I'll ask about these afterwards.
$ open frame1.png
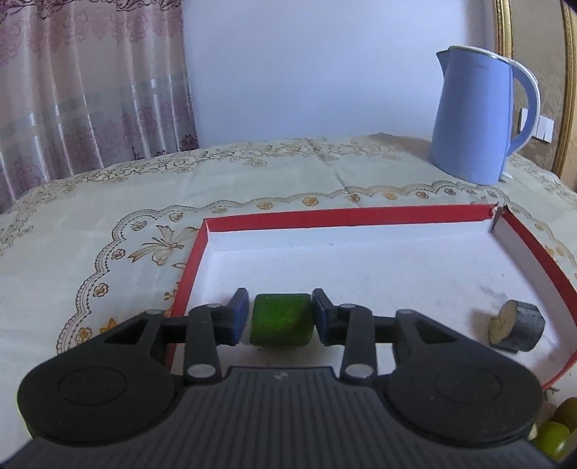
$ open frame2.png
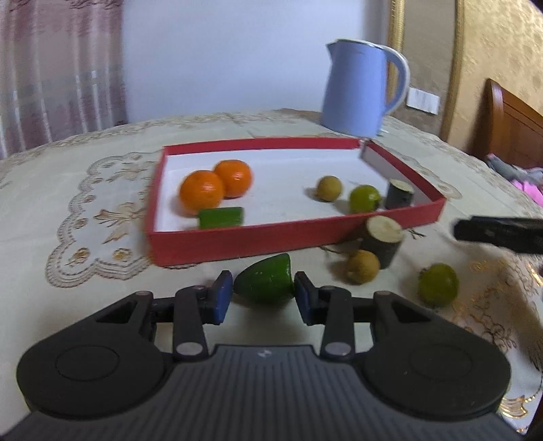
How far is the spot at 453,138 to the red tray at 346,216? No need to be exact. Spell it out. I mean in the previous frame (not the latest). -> thirty centimetres
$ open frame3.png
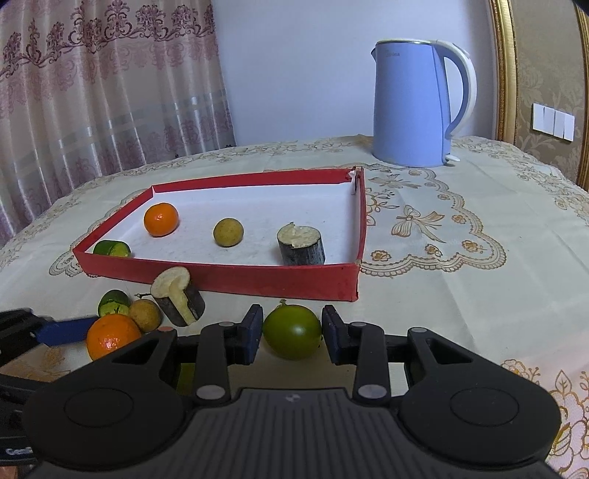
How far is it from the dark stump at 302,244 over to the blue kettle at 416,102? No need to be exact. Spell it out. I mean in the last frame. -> thirty-five centimetres
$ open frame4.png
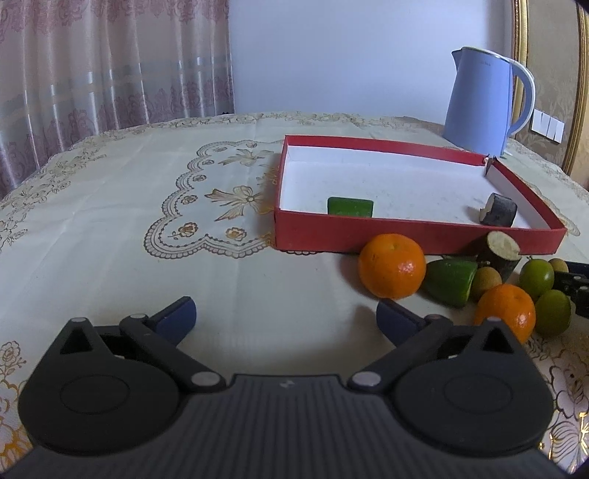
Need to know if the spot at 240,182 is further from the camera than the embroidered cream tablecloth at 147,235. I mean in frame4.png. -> yep
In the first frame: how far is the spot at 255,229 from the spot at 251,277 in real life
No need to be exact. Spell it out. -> four centimetres
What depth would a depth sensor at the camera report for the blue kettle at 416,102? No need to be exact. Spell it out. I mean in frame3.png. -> thirty-eight centimetres
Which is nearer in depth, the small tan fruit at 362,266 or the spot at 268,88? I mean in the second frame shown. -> the small tan fruit at 362,266
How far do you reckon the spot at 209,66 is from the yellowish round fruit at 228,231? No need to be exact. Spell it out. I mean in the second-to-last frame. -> one hundred thirty-one centimetres
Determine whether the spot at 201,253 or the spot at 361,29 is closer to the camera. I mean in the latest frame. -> the spot at 201,253
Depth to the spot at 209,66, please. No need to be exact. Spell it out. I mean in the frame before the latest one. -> one hundred fifteen centimetres
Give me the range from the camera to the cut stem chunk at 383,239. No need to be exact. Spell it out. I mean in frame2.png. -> eighteen centimetres
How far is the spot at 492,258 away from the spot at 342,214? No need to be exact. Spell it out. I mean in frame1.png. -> seventeen centimetres
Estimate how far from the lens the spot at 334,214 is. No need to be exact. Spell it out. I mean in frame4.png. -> nineteen centimetres
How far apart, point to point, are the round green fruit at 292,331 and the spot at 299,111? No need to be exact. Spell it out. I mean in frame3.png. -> one hundred nineteen centimetres
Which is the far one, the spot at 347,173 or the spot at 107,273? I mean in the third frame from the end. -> the spot at 347,173
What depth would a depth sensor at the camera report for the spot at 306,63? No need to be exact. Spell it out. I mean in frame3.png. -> ninety-nine centimetres
